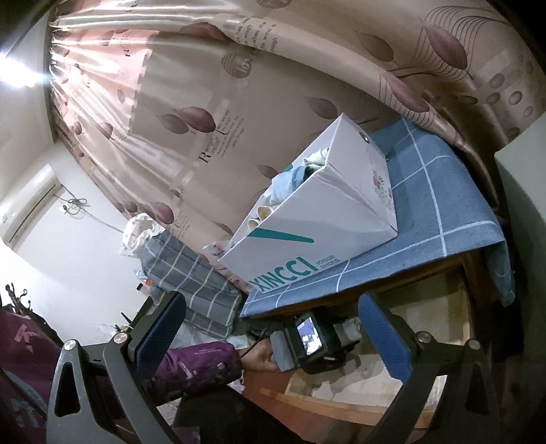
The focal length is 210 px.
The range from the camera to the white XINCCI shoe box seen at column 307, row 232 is 24 centimeters.
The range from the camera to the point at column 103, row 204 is 141 centimeters.
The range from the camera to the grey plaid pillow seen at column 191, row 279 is 114 centimeters.
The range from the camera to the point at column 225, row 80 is 43 centimeters.
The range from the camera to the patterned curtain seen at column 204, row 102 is 50 centimeters.
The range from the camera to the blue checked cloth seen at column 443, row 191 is 16 centimeters.
